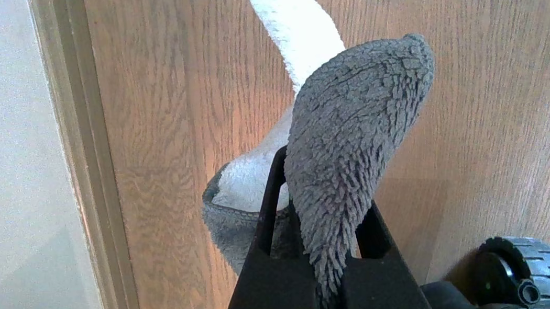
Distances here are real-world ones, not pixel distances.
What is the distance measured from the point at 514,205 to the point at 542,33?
9.90 inches

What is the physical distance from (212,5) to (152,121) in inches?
6.93

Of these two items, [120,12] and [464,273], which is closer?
[120,12]

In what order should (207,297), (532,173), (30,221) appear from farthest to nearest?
(207,297), (532,173), (30,221)

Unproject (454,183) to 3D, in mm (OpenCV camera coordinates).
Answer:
(274, 45, 508)

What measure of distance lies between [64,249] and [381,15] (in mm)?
507

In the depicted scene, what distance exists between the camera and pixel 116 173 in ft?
1.70

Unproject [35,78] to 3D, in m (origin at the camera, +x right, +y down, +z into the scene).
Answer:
(-0.264, -0.084, 0.385)

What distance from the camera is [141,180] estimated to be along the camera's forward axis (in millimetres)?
522

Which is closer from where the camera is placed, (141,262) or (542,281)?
(542,281)

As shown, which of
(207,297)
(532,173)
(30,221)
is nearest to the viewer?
(30,221)

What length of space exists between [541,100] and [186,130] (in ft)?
1.63

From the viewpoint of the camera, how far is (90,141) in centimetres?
46.2

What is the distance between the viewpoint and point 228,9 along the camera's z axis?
17.04 inches

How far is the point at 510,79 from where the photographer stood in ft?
1.49

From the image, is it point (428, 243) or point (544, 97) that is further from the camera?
point (428, 243)

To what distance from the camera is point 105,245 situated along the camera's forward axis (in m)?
0.51

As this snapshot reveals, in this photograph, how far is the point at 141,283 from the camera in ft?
1.95

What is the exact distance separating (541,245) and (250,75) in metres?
0.47

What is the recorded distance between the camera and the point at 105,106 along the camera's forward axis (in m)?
0.48

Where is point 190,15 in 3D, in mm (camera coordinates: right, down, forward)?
(-105, -173, 437)

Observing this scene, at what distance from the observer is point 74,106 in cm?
42.4

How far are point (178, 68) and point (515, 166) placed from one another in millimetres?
503
